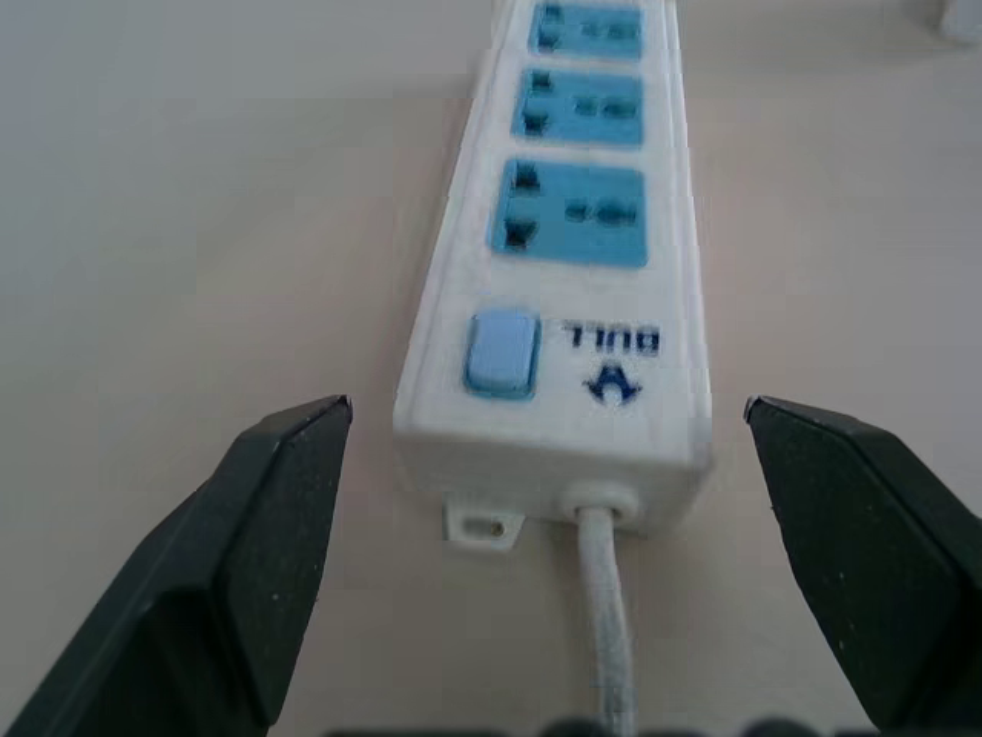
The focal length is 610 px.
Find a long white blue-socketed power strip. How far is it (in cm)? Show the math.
Location: (577, 247)
Edges: (428, 274), (698, 274)
Size in the image = 698 - 428 = 270 px
Actual size ~ 5.3 cm
Distance = focal length * actual size / size in the image = 610 * 5.3 / 270 = 12.0 cm
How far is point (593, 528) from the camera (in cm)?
11.7
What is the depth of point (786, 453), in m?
0.093
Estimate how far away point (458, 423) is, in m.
0.101
